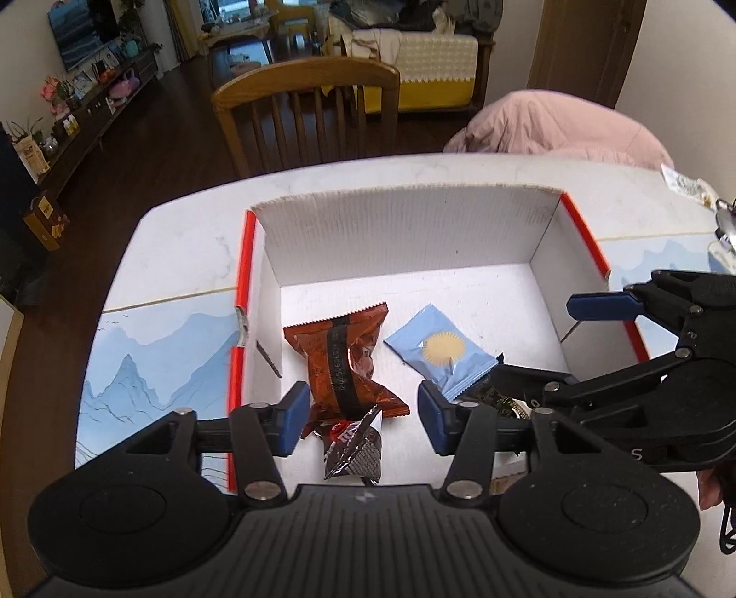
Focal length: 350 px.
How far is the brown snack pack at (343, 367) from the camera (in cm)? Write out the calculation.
Real size ≈ 7.9 cm
Endpoints: (333, 318), (354, 420)
Size in pixels = √((354 - 333)² + (420 - 318)²) = 104 px
Depth = focal length × real size / size in pixels = 350 × 7.9 / 104 = 26.6 cm
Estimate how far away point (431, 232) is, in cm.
30.2
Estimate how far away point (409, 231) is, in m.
0.30
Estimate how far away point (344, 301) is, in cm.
33.3
